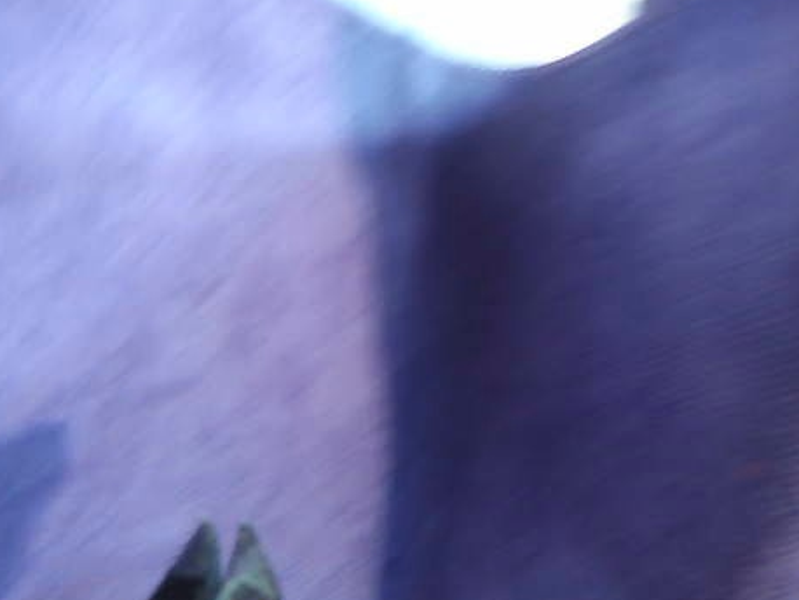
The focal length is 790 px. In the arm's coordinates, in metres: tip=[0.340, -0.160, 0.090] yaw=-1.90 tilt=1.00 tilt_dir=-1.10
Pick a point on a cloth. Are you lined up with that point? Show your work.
Cloth: pixel (77, 252)
Going straight down, the gripper lands at: (10, 496)
Gap right in the image: about 0.006 m
Gap up in the image: about 0.040 m
Image right, in the arm's axes = (cos(yaw), sin(yaw)) = (cos(-1.90), sin(-1.90)) = (-0.323, -0.946)
Image up, in the arm's axes = (-sin(yaw), cos(yaw)) = (0.946, -0.323)
Move = gap right * image right + gap up * image up = 0.006 * (-0.323, -0.946) + 0.040 * (0.946, -0.323) = (0.036, -0.019) m
New position = tip + move = (0.340, -0.160) + (0.036, -0.019) = (0.376, -0.179) m
Length of the move = sqrt(0.036^2 + (-0.019)^2) = 0.041 m
Lined up (within 0.02 m)? 0.041 >= 0.02, so no
